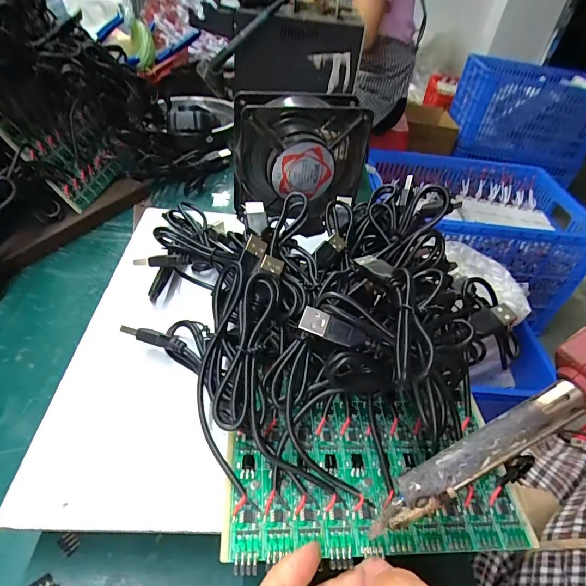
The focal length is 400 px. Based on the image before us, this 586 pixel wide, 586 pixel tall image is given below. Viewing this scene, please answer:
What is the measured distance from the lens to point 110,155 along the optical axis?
40.7 cm

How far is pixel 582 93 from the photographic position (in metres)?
2.018

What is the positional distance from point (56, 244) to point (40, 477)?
8.94 inches

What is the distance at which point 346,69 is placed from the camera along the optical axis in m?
0.567

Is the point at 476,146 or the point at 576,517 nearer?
the point at 576,517

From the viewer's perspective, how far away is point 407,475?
164mm

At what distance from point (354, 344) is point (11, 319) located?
0.254m

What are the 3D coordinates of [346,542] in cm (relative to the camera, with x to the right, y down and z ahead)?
(2.3, 10.9, 17.6)

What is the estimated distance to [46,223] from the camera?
0.351 m

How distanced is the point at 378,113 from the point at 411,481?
4.700 feet

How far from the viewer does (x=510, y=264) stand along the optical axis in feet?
4.089

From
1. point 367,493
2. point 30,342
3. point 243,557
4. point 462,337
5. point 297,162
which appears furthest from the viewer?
point 297,162

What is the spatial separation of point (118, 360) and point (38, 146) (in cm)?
22.9

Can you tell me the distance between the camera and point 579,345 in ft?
0.537

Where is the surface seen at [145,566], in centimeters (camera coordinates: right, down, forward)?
(-7.0, 12.9, 19.1)

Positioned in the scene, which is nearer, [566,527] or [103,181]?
[566,527]

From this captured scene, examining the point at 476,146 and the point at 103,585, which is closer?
the point at 103,585

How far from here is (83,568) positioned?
0.616 feet

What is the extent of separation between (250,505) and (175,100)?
52.6cm

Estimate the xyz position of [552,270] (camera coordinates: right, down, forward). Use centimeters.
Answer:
(80.3, -6.8, 125.2)

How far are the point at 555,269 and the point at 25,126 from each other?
1.382 metres

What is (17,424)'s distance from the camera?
9.24 inches

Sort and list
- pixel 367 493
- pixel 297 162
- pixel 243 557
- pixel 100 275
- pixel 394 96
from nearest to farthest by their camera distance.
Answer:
1. pixel 243 557
2. pixel 367 493
3. pixel 100 275
4. pixel 297 162
5. pixel 394 96
